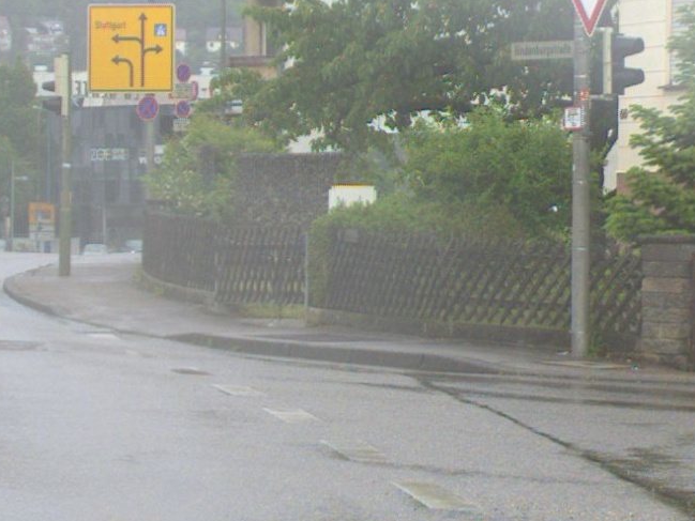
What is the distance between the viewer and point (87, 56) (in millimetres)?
50704

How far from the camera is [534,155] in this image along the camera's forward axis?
36317 mm

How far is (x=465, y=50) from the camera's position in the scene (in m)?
42.4

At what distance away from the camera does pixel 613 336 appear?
104 feet

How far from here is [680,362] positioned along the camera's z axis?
31.1 metres

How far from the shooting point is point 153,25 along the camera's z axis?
6244 centimetres

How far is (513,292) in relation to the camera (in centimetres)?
3338

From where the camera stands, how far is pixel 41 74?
62302mm
